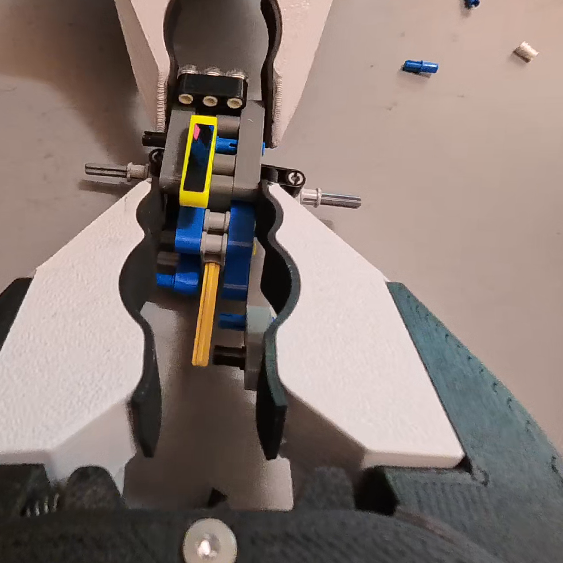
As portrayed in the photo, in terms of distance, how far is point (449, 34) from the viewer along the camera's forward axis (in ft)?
0.82

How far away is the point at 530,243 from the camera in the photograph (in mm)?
217

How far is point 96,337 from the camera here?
0.254 ft

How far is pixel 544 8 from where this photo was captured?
0.28 meters

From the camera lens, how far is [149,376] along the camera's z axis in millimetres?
75

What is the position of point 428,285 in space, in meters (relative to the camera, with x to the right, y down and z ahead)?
(0.055, -0.001, 0.195)

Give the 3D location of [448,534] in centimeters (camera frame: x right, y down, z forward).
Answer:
(1.9, 2.9, 6.2)

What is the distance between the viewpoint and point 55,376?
70 mm

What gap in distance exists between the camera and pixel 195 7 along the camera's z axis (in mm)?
212

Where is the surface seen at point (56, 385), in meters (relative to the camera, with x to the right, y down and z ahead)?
(-0.035, 0.016, 0.069)

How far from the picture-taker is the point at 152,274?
106 mm

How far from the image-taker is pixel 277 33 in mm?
142
